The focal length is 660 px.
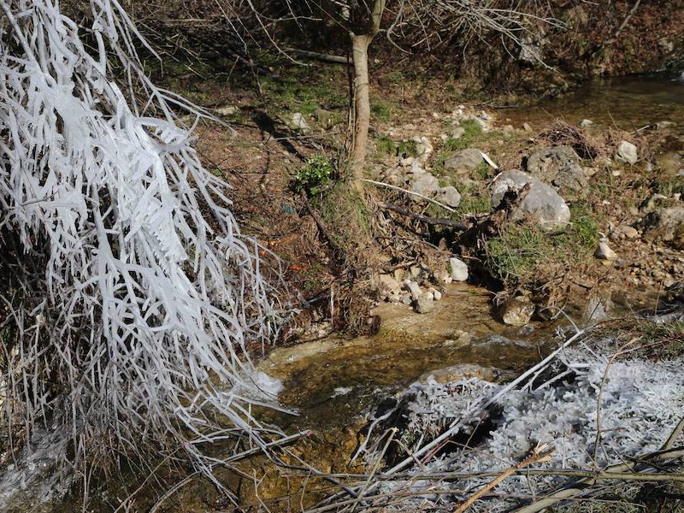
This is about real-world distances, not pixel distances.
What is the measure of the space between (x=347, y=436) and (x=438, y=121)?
512cm

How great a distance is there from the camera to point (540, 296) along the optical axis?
5.54m

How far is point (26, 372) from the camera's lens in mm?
3950

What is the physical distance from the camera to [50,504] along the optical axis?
3.87 meters

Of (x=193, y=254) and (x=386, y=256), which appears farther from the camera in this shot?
(x=386, y=256)

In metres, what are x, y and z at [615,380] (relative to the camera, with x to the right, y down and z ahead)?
(1.59, 0.72, 3.84)

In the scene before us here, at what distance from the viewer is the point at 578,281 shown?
222 inches

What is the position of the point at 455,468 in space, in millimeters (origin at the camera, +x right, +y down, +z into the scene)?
(590, 1108, 3435)

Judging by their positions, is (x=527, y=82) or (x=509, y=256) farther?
(x=527, y=82)

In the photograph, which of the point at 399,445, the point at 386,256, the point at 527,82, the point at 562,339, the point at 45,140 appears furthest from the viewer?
the point at 527,82

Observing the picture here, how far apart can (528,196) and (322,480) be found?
11.6ft

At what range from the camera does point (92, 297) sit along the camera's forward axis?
10.9 feet

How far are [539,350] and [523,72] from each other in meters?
5.85

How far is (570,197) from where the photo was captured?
6.64m

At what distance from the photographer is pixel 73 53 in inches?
129

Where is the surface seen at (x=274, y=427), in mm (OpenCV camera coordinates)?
(-439, 1120, 4304)

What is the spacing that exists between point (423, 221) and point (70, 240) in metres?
3.74

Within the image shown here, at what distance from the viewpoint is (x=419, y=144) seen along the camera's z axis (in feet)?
24.6

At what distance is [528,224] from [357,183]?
1600 mm

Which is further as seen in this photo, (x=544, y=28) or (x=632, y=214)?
(x=544, y=28)

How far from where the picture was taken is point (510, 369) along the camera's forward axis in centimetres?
472

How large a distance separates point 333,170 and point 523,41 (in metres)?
4.97

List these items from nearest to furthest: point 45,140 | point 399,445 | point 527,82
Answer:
1. point 45,140
2. point 399,445
3. point 527,82
